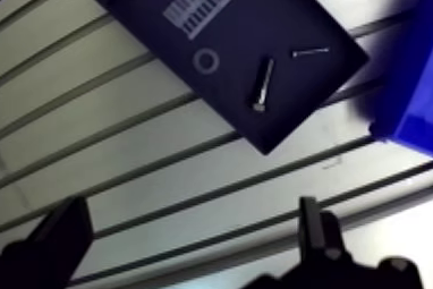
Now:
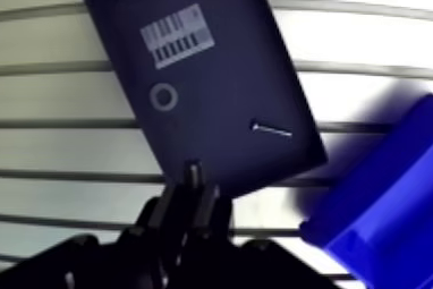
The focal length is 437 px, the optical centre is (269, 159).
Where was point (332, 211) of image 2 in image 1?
[391, 101]
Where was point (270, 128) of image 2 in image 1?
[308, 50]
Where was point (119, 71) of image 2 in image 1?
[161, 56]
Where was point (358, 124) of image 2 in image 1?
[383, 19]
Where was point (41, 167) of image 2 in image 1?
[124, 168]
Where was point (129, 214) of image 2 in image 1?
[217, 178]
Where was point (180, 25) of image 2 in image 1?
out of view
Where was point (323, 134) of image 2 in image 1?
[358, 39]
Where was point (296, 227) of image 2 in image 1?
[367, 132]
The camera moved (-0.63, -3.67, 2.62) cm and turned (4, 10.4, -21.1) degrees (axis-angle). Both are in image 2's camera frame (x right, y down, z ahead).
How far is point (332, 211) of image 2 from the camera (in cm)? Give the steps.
Match in image 1: (391, 101)
Lens distortion: small
Corrected for the turn = (391, 101) rotated by (-4, -10.4, 21.1) degrees = (317, 164)
Disparity in y = 164 - 211 = -47 px
Pixels from centre = 164 - 159 = 5 px
Depth = (focal length * move down - pixels from centre * move ahead) / disparity = (437 * (-3.67) - 5 * 2.62) / (-47) = (-1603.79 - 13.1) / (-47) = -1616.89 / (-47) = 34.4 cm
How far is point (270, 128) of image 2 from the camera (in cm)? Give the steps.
Match in image 1: (308, 50)
Lens distortion: small
Corrected for the turn = (308, 50) rotated by (-4, -10.4, 21.1) degrees = (261, 88)
Disparity in y = 88 - 128 = -40 px
Pixels from centre = 88 - 159 = -71 px
Depth = (focal length * move down - pixels from centre * move ahead) / disparity = (437 * (-3.67) - (-71) * 2.62) / (-40) = (-1603.79 - (-186.02)) / (-40) = -1417.77 / (-40) = 35.4 cm
